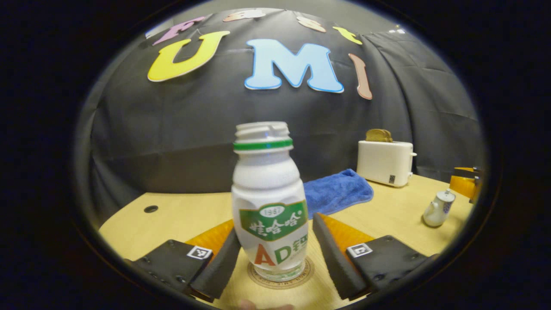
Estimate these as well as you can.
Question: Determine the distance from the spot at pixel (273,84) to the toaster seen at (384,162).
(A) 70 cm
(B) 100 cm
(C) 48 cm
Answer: (C)

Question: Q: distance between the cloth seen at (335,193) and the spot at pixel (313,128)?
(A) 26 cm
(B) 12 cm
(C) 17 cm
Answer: (A)

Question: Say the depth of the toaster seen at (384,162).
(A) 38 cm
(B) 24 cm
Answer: (A)

